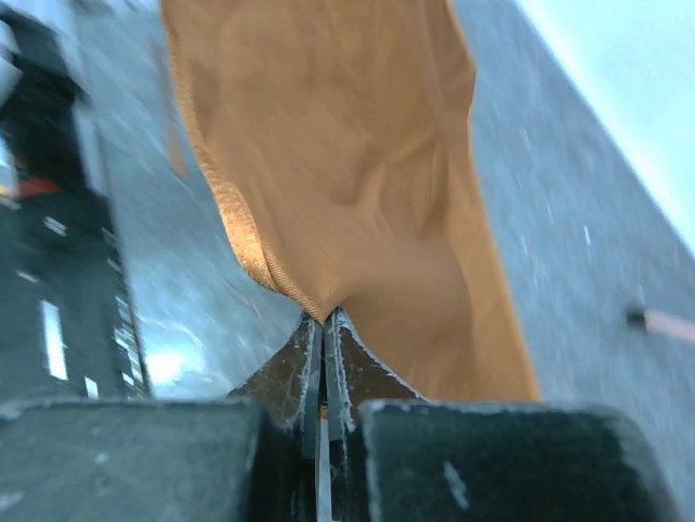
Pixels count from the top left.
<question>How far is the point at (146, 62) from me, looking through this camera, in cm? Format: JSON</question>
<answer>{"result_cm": 55.7}</answer>
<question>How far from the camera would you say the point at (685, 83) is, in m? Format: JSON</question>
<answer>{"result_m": 0.630}</answer>
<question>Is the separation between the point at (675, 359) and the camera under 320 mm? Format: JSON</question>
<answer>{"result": false}</answer>
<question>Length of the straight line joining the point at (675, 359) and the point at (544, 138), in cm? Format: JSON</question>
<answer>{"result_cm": 32.7}</answer>
